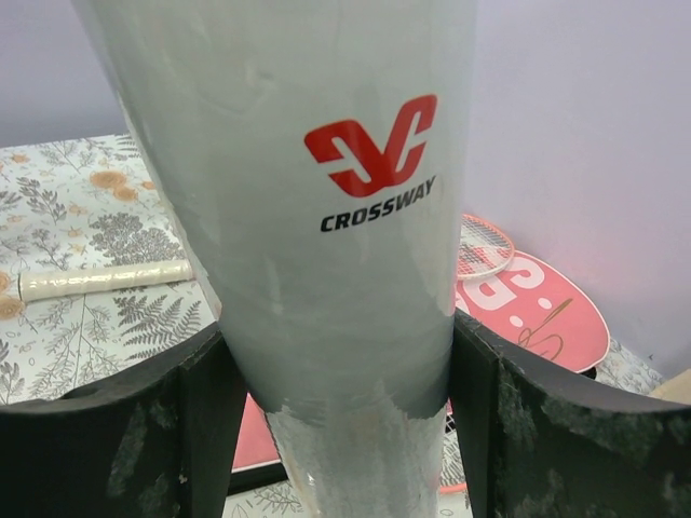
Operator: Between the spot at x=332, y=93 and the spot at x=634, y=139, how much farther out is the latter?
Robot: 470 millimeters.
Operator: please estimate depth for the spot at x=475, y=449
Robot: 107 millimeters.
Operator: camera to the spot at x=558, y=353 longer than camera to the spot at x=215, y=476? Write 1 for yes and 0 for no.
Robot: 1
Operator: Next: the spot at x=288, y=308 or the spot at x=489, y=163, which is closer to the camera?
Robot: The spot at x=288, y=308.
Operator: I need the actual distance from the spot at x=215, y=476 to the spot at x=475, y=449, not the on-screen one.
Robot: 66 millimeters.
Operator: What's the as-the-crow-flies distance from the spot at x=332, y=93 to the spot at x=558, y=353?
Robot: 567 millimeters.
